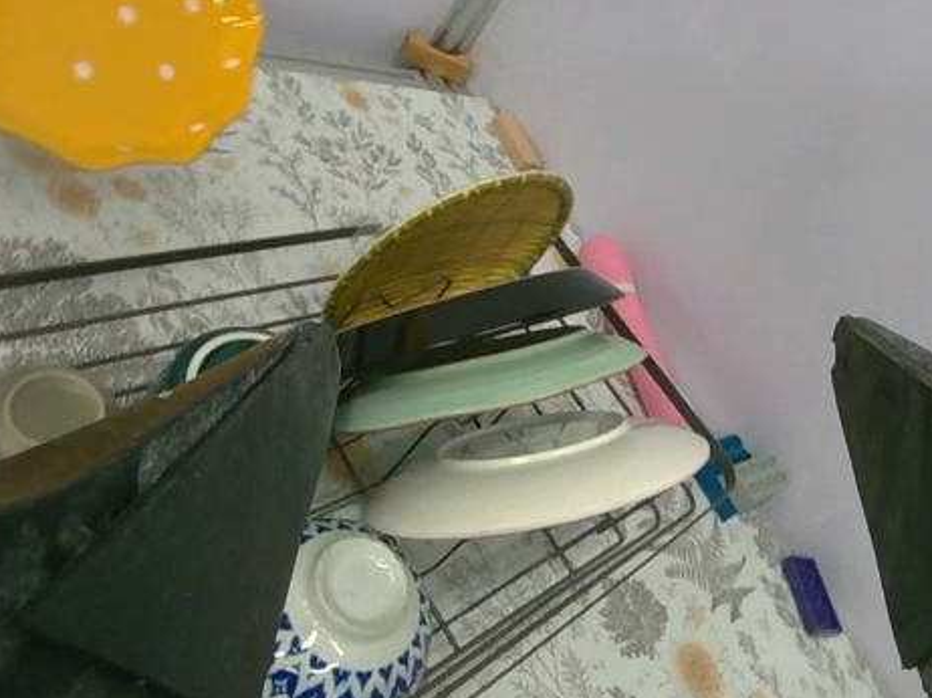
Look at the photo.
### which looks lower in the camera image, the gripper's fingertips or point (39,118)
The gripper's fingertips.

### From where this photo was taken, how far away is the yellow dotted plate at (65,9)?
~0.375 m.

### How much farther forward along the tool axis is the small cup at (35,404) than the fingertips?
~0.102 m.

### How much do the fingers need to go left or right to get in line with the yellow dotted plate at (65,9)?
Left: 0.226 m.

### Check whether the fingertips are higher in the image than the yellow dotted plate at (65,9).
No.

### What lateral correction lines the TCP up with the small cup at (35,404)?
Left: 0.240 m.

